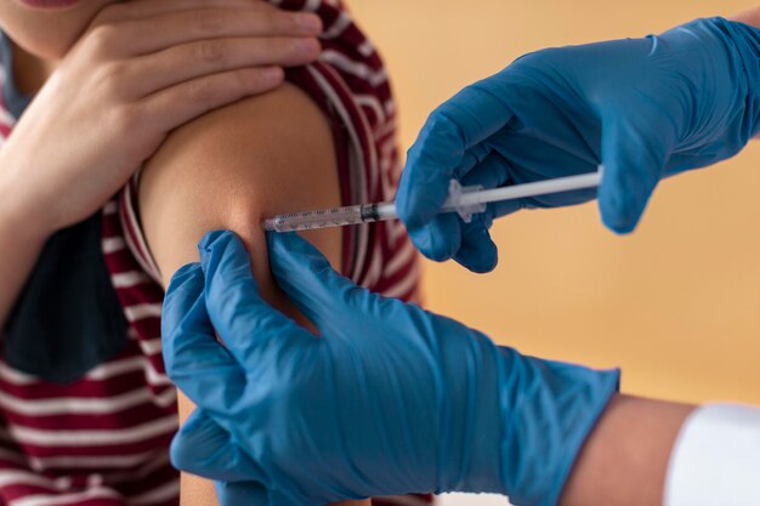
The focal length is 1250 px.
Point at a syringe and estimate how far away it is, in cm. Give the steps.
Pixel: (453, 204)
Endpoints: (264, 226), (601, 177)
Size in the image = √((601 - 264)² + (226 - 177)²) = 341 px
Physical size ≈ 14.5 cm
Depth = focal length · physical size / size in the image = 1250 · 14.5 / 341 = 53.2 cm
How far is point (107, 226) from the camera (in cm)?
62.2
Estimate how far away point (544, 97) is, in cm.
56.8
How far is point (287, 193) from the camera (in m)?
0.56
